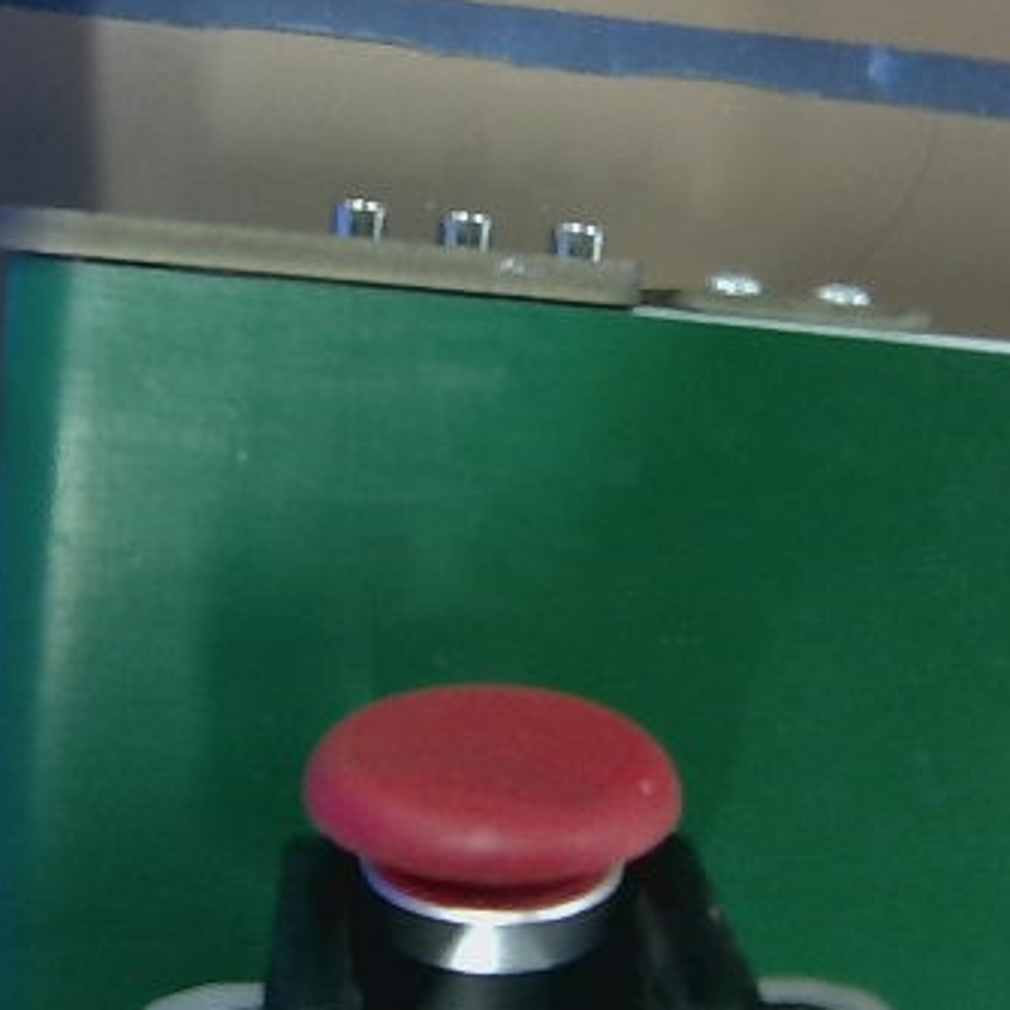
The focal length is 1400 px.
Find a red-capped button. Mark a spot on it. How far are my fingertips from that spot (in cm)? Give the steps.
Where the fingertips would meet: pixel (484, 928), depth ≈ 16.0 cm
Red-capped button: pixel (492, 797), depth ≈ 13.2 cm
Forward = object depth − fingertip depth = 13.2 − 16.0 = -2.8 cm
Right of the fingertips ≈ -0.1 cm
Down from the fingertips ≈ -2.3 cm
Straight-line distance = √(forward² + right² + down²) = √((-2.8)² + (-0.1)² + (-2.3)²) = 3.6 cm
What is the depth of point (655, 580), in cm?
18.0
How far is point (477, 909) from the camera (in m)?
0.132
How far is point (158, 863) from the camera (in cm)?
17.9
